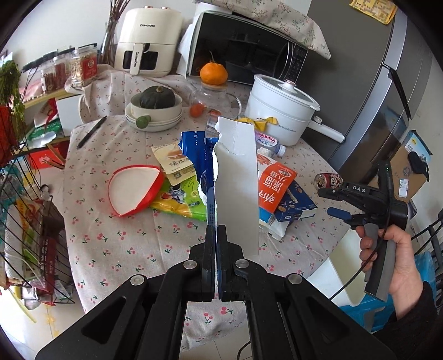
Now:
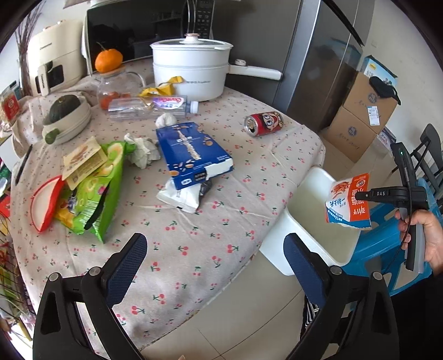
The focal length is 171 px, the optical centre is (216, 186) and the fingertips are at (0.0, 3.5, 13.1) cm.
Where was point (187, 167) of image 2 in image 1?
[290, 207]
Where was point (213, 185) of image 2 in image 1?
[292, 223]
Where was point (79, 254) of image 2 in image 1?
[171, 252]
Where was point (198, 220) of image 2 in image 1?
[281, 247]
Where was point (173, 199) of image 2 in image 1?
[266, 226]
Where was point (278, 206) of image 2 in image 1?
[329, 250]
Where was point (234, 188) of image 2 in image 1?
[305, 229]
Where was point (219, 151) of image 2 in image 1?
[308, 199]
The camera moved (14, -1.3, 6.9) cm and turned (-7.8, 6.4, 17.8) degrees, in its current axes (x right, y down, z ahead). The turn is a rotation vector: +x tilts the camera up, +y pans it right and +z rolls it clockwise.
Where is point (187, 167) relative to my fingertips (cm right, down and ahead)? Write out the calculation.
Match in image 1: (290, 207)
Lens distortion: too large to triangulate
Estimated depth: about 23.5 cm
Right of the camera = (x - centre x) * depth / focal length = (187 - 216) * 23.5 / 171 = -4.0 cm
Down from the camera = (y - centre y) * depth / focal length = (167 - 186) * 23.5 / 171 = -2.6 cm
From the fingertips = (right, down, depth) - fingertips = (-4.0, -2.6, 23.5) - (0.0, 3.5, 13.1) = (-4.0, -6.1, 10.4) cm
Between the fingers? no
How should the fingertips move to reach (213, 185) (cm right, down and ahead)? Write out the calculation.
Match in image 1: (292, 223)
Lens distortion: too large to triangulate
Estimated depth: about 29.2 cm
Right of the camera: about -0.7 cm
Down from the camera: about -0.3 cm
From the fingertips = (right, down, depth) - fingertips = (-0.7, -0.3, 29.2) - (0.0, 3.5, 13.1) = (-0.7, -3.8, 16.1) cm
Between the fingers? no
